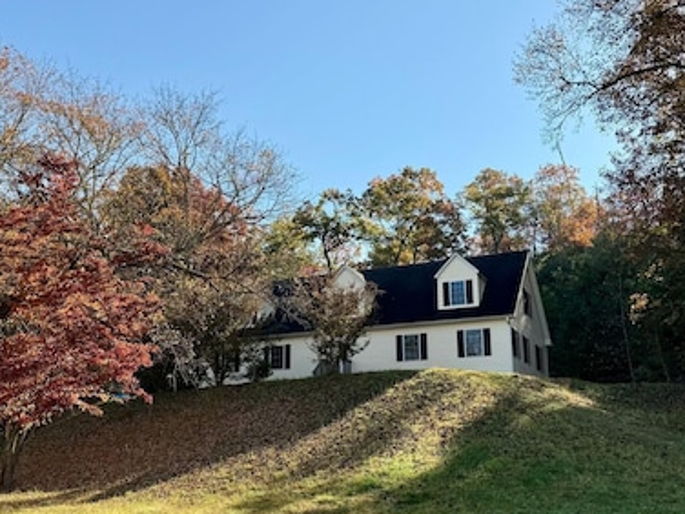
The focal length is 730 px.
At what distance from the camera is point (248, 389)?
75.7 ft

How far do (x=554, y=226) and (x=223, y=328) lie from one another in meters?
27.5

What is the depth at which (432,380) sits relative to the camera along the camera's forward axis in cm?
2016

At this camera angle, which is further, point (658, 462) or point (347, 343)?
point (347, 343)

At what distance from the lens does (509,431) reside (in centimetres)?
1510

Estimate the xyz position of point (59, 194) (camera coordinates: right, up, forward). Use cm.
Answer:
(-557, 123, 1430)

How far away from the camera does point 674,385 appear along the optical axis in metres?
23.1

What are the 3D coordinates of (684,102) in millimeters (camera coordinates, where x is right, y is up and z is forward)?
(8936, 4016, 19430)

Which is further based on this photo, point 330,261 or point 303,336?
point 330,261

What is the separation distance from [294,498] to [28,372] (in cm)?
573

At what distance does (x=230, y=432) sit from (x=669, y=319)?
15644 millimetres

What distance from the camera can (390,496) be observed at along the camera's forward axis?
11.9 m

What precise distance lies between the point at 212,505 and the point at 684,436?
10.1 meters

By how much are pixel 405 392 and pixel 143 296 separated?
7327 mm

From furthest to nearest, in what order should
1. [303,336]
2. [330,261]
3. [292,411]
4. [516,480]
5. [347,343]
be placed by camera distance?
[330,261] > [303,336] > [347,343] > [292,411] > [516,480]

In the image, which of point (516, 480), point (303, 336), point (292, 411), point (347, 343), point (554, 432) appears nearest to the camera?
point (516, 480)

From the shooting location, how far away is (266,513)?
11.2 metres

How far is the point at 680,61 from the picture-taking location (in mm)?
17874

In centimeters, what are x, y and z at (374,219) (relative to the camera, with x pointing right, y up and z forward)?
(193, 226, 4483)

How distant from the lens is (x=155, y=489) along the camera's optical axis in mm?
14869

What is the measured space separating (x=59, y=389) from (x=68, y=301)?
172 centimetres

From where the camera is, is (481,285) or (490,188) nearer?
(481,285)

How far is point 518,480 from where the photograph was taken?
39.5ft
